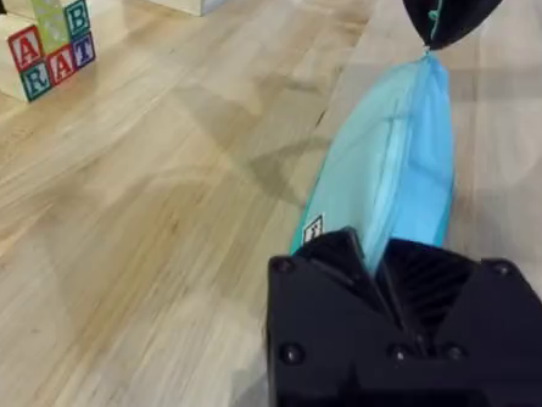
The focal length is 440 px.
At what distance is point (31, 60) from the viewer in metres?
0.353

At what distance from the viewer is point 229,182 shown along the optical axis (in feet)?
1.079

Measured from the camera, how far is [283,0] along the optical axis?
0.568 m

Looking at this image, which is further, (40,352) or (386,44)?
(386,44)

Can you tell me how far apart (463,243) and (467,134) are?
0.136 meters

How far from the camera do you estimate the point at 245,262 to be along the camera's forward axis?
0.281 metres

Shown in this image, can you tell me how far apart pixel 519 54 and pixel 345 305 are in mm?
539

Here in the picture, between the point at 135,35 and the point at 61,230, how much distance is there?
267mm

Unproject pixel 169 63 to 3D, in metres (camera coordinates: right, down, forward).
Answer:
(-0.099, -0.137, 0.434)

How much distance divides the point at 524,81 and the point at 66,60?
0.469 m

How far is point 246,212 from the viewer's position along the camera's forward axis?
1.019 ft

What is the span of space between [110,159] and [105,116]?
5.4cm

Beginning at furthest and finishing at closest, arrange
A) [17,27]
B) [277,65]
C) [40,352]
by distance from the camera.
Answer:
[277,65], [17,27], [40,352]

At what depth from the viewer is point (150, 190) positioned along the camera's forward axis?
1.030 ft

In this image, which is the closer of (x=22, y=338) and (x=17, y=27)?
(x=22, y=338)

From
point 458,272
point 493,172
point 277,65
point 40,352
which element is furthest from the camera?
point 277,65

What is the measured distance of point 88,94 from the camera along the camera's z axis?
0.386m

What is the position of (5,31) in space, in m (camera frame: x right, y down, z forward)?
(-0.201, -0.130, 0.331)

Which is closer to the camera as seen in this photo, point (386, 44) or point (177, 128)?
point (177, 128)

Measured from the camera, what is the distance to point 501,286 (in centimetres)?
12.5

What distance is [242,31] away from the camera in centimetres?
50.0

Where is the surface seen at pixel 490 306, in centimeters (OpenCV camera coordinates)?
(5.7, 2.7, 11.8)

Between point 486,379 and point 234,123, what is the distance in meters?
0.317
